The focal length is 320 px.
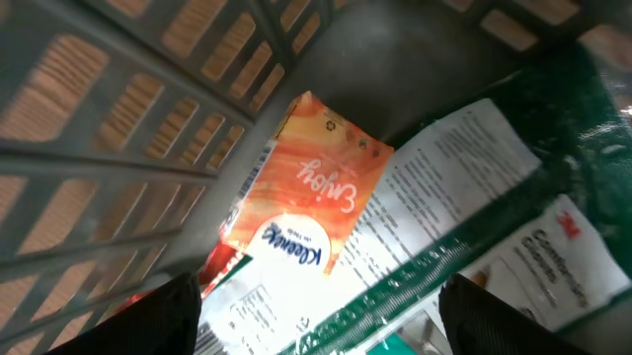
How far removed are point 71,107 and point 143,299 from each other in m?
0.05

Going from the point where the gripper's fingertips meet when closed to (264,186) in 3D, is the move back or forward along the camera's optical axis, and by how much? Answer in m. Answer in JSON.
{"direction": "forward", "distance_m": 0.041}

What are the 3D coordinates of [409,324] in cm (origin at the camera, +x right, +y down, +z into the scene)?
(4.7, 7.6, 16.6)

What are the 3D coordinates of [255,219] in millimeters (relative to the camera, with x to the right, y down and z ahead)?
(-27, 18, 138)

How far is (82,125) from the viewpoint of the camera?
8.0 cm

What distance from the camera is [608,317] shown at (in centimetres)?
16.5

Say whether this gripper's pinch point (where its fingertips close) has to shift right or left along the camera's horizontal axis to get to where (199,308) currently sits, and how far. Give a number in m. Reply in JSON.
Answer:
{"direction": "left", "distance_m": 0.035}

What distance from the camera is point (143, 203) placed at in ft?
0.41

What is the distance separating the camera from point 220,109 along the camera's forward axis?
0.433 feet

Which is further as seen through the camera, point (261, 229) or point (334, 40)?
point (334, 40)

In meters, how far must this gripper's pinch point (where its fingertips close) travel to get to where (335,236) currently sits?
0.05

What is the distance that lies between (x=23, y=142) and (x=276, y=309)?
0.14 meters

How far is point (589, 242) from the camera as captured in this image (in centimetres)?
16.2

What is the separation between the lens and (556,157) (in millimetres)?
161

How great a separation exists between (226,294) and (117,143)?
0.356ft

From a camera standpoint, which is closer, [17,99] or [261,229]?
[17,99]

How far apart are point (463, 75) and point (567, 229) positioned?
0.10 m

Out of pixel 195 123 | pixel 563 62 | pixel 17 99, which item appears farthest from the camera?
pixel 563 62

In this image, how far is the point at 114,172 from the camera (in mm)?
101

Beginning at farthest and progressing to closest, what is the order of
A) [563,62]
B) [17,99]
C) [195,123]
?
1. [563,62]
2. [195,123]
3. [17,99]

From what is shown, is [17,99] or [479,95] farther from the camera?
[479,95]

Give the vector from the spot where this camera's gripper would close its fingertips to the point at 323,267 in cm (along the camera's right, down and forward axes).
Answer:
(0.3, 0.7, 4.9)

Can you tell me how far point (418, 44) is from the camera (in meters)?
0.17

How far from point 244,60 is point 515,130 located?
0.450 feet

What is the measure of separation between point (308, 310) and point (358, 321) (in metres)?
0.03

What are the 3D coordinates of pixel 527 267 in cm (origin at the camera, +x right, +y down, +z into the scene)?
(10.7, 4.6, 16.3)

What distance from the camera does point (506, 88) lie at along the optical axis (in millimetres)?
162
